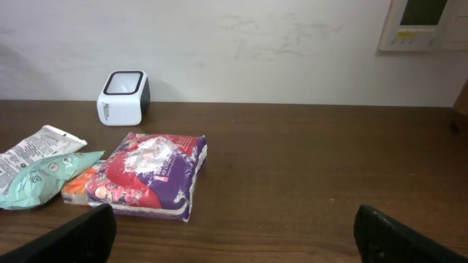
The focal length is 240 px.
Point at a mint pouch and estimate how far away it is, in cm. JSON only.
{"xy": [38, 183], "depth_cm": 28.8}
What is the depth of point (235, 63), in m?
0.572
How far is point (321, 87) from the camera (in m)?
0.595
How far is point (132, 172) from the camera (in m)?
0.284
